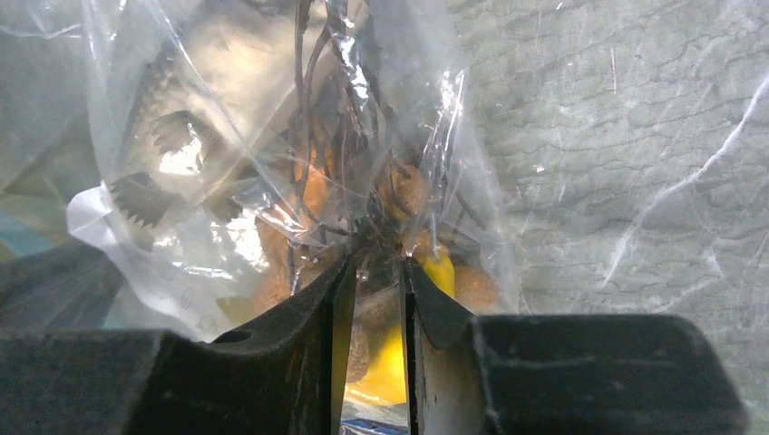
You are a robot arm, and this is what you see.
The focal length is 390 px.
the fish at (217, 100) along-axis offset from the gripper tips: 2.7 inches
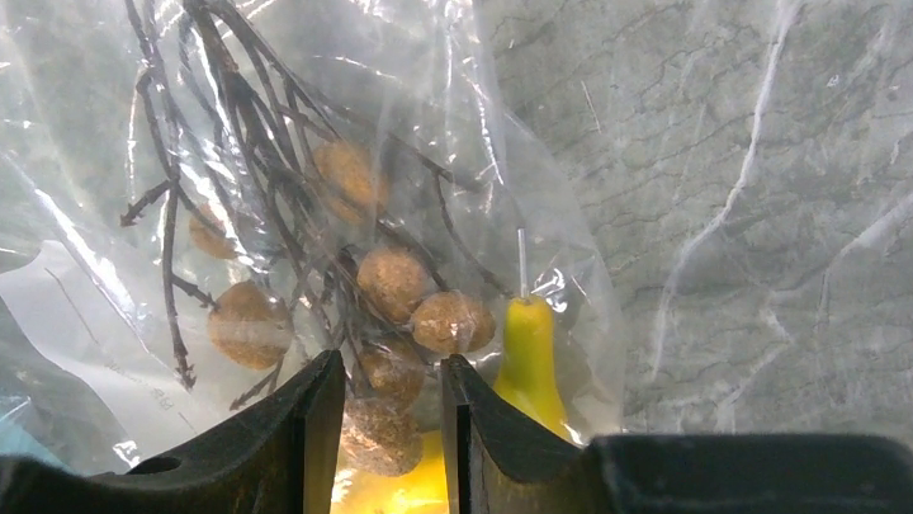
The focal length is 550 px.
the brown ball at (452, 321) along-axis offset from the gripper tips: 0.5 inches
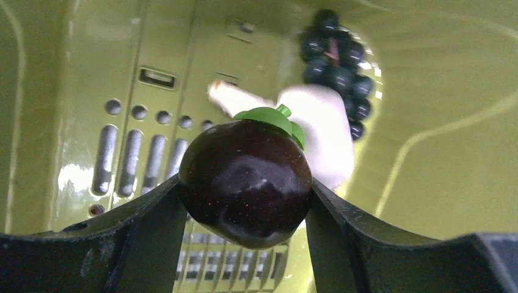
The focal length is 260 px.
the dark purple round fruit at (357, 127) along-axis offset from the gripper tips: 2.9 inches
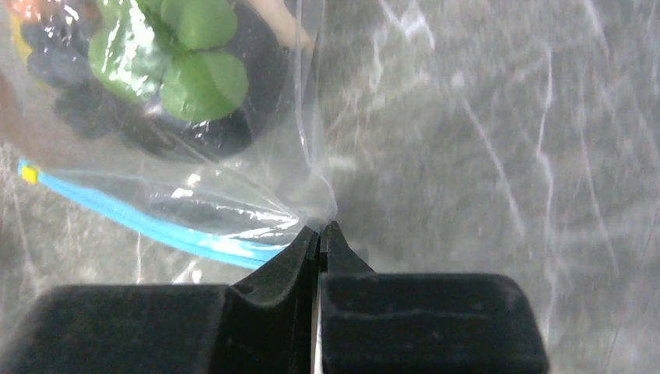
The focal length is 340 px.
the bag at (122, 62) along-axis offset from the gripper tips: 1.6 inches
